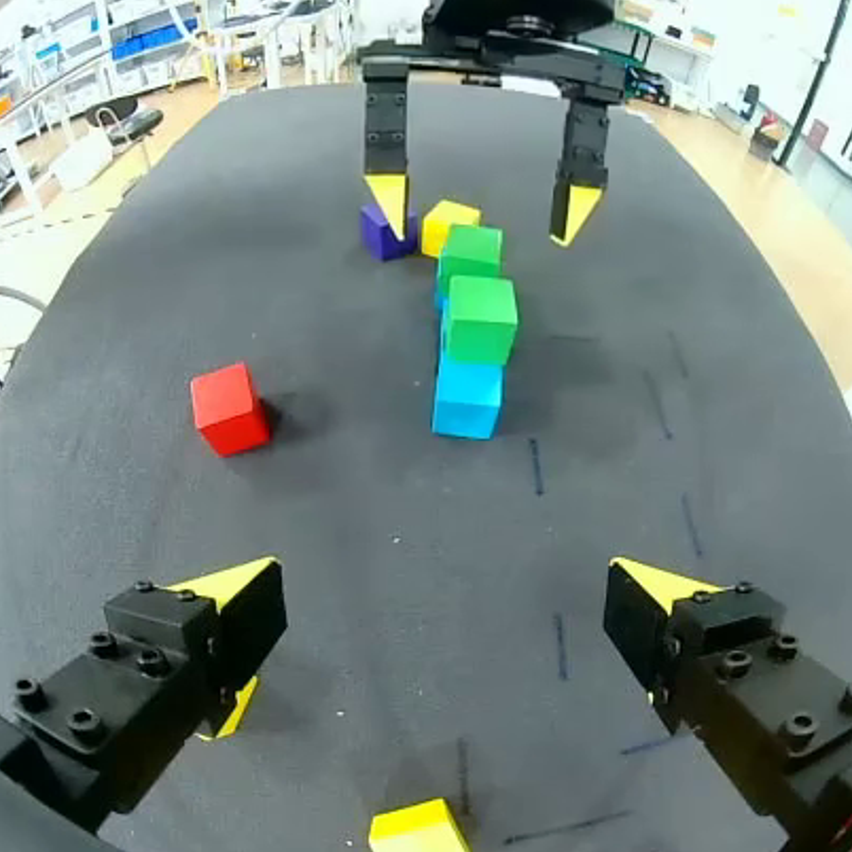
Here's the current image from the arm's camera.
<question>Quick one: is the green cube at [477, 318] under 10 millimetres wide? Write 1 for yes and 0 for no.</question>
<answer>0</answer>
<question>between the yellow cube at [450, 213] and the red cube at [227, 412] which is further from camera</question>
<answer>the yellow cube</answer>
<question>Is the purple cube at [378, 238] nearer to the camera than the green cube at [477, 318], or the other way round?</question>
<answer>the green cube</answer>
